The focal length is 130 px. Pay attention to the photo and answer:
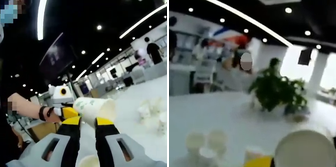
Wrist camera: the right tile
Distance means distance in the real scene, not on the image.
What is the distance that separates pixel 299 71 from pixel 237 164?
596.7cm

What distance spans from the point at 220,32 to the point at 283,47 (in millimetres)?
3296

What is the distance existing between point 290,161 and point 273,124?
2.184ft

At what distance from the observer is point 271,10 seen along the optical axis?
360.8cm

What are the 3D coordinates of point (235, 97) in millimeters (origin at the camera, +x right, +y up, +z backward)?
(-160, -122, -1145)

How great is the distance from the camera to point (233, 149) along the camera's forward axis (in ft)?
1.427

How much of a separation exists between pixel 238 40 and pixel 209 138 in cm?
598.9

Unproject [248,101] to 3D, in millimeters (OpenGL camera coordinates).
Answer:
(-38, -154, -1086)

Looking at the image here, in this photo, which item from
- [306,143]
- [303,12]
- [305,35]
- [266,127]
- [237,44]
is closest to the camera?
[306,143]

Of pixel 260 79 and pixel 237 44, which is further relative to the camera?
pixel 237 44

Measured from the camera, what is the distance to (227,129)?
22.85 inches

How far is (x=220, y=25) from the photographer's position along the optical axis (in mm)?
5059

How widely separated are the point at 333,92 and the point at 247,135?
434.5 cm

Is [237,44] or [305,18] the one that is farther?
[237,44]

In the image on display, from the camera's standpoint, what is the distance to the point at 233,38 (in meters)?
5.697

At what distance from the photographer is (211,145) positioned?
0.331 meters

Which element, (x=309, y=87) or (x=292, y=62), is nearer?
(x=309, y=87)

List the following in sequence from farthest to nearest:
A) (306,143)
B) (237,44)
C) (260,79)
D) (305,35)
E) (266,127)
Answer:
(237,44)
(305,35)
(260,79)
(266,127)
(306,143)

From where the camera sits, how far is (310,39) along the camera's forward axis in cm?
459.5

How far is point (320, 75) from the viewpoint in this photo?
5.075 meters

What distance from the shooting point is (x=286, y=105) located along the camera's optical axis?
2.735 feet

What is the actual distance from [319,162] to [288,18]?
451.1 centimetres

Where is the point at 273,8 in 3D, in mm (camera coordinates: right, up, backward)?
(416, 2360, -3412)
